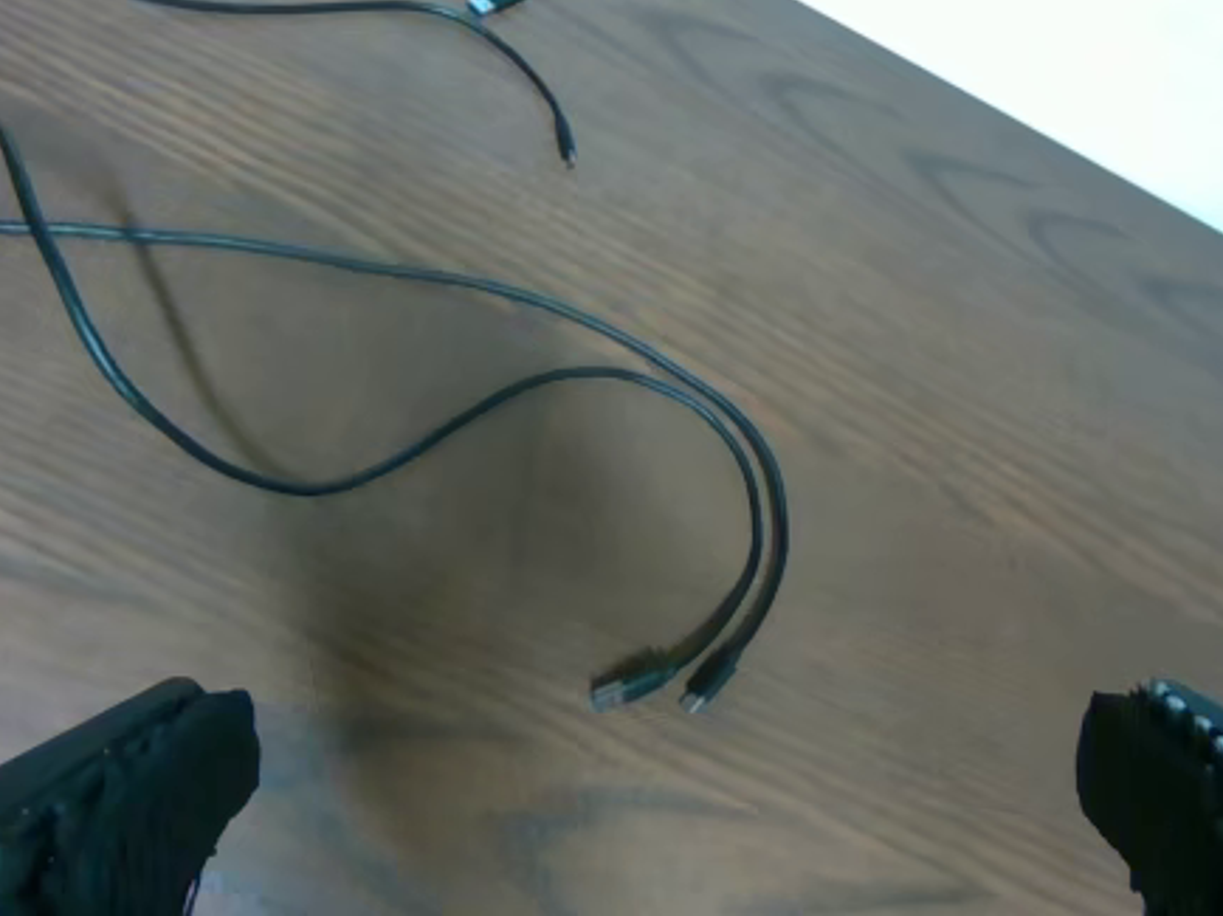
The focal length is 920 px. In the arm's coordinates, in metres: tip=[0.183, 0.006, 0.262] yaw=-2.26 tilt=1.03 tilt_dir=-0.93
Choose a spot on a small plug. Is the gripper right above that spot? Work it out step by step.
Small plug: pixel (646, 672)
Going straight down, the gripper lands at: (373, 870)
Error right in the picture: about 0.098 m
Error up in the picture: about 0.078 m
Picture right, in the arm's axes = (cos(yaw), sin(yaw)) = (cos(-2.26), sin(-2.26)) = (-0.636, -0.772)
Picture up, in the arm's axes = (-sin(yaw), cos(yaw)) = (0.772, -0.636)
Move = error right * picture right + error up * picture up = 0.098 * (-0.636, -0.772) + 0.078 * (0.772, -0.636) = (-0.002, -0.125) m
New position = tip + move = (0.183, 0.006) + (-0.002, -0.125) = (0.181, -0.119) m
Length of the move = sqrt((-0.002)^2 + (-0.125)^2) = 0.125 m
Lined up (within 0.02 m)? 0.125 >= 0.02, so no
